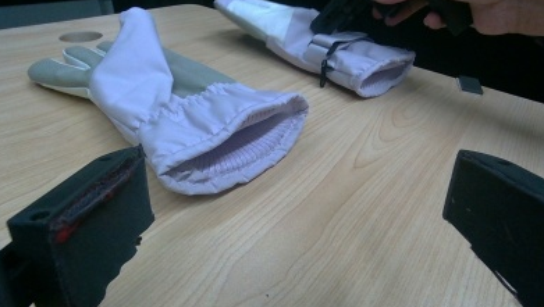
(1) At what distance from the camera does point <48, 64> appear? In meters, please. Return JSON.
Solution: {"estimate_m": 0.256}
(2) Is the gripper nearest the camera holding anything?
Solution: No, its two black jaws are open with nothing between them.
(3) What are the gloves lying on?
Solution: The gloves are lying on a light wooden table.
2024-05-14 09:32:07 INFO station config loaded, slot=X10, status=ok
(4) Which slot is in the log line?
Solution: X10
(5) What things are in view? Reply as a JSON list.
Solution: ["glove", "glove", "wooden table", "black gripper jaws", "hand", "black device by the hand", "small dark flat piece"]
